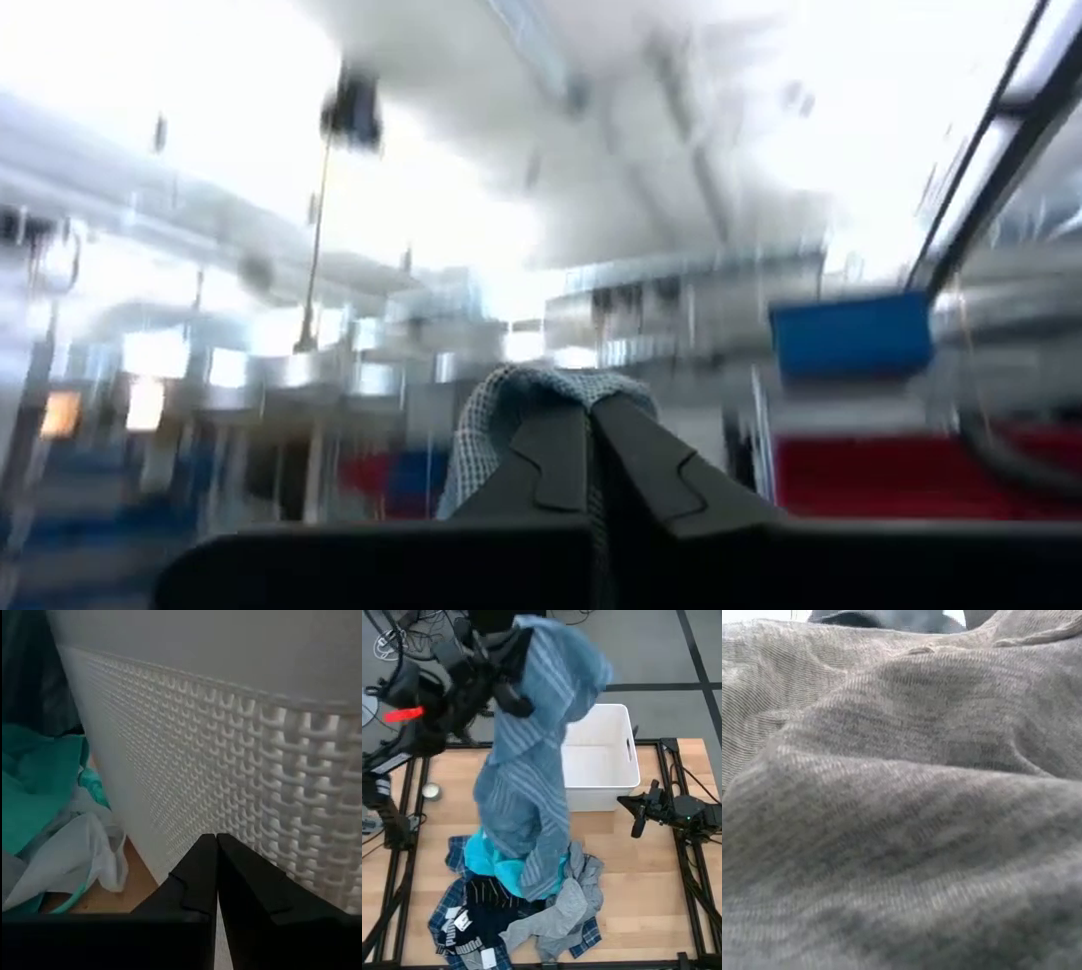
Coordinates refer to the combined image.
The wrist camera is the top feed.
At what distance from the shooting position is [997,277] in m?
3.128

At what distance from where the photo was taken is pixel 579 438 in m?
0.079

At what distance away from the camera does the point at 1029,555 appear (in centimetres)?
3.5

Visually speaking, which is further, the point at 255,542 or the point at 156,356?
the point at 156,356

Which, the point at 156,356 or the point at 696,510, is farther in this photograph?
the point at 156,356

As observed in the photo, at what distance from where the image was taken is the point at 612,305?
3.933 meters

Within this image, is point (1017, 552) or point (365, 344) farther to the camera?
point (365, 344)

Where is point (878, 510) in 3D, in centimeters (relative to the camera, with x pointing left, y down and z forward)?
(-97.5, 59.4, 158.0)

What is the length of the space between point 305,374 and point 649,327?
2.271 m

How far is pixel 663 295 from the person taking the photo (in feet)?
12.603

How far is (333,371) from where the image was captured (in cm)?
349.0

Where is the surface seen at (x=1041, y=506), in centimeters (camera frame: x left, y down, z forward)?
(-127.2, 51.4, 138.5)

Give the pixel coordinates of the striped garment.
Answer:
[504,403]

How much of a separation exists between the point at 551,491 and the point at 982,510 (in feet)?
6.188

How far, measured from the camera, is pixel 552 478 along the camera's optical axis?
0.067 metres

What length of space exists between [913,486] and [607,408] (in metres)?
1.942

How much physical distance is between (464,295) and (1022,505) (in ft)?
9.934

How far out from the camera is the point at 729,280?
371.2 centimetres
